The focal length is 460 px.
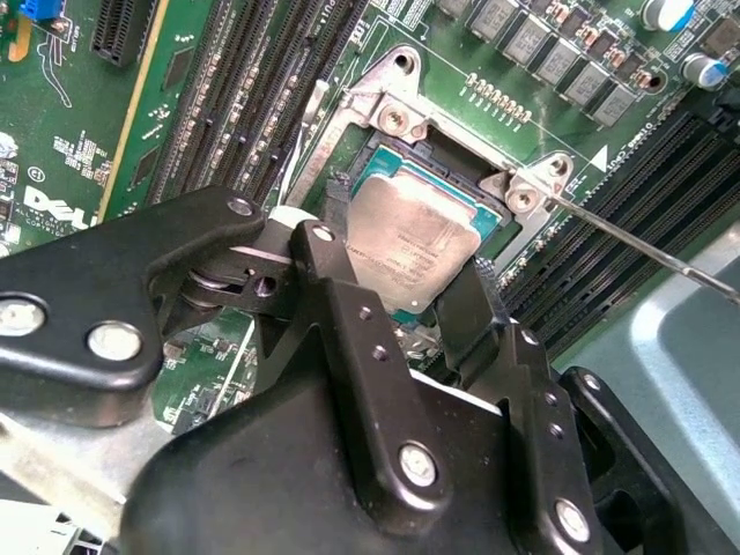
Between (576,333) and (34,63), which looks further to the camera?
(576,333)

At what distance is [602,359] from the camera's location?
0.565 ft

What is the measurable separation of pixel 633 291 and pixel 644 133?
2.31 inches

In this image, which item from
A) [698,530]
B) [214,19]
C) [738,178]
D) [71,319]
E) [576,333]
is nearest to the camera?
[71,319]

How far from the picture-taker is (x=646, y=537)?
0.088m

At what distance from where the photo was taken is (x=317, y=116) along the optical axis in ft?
0.429

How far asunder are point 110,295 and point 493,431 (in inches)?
2.72

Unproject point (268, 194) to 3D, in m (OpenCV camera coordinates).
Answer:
(-0.031, -0.025, 0.145)

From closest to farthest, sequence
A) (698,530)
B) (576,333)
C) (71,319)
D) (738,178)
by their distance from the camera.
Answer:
(71,319), (698,530), (738,178), (576,333)

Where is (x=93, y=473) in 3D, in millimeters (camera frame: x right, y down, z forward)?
(-33, 24, 55)

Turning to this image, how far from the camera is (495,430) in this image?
0.086 meters

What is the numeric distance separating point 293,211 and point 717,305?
13.9cm

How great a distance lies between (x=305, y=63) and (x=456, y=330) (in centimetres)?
8.6

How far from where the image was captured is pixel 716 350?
5.58 inches

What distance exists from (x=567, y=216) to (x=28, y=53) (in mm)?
165

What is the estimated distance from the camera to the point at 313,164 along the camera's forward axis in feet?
0.457

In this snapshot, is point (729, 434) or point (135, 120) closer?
point (135, 120)

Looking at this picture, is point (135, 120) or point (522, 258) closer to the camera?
point (135, 120)

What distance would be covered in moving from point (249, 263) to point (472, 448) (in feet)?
0.194

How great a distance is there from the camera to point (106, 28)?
112 millimetres

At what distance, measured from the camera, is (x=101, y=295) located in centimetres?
6.5

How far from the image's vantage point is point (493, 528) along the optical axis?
0.068m

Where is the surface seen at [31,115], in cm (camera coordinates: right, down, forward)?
(-9.9, -4.7, 13.4)
